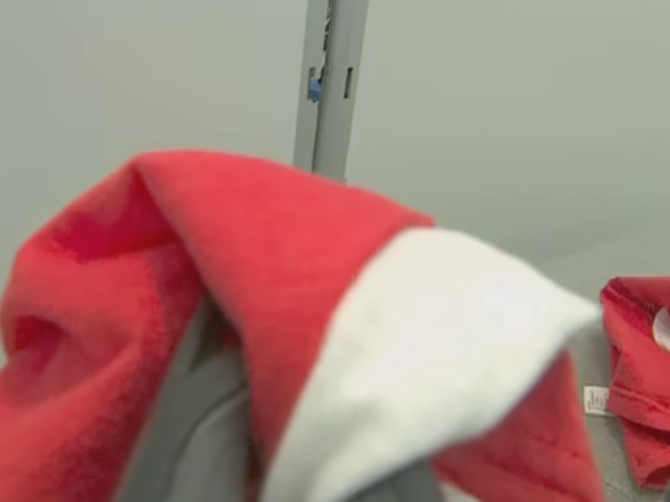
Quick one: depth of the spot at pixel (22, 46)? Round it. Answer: About 0.58 m.
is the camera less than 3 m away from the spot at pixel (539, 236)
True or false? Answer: True.
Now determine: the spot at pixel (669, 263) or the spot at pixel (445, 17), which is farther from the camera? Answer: The spot at pixel (445, 17).
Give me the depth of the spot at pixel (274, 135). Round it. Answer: About 0.80 m.
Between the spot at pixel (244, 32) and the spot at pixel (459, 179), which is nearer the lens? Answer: The spot at pixel (244, 32).
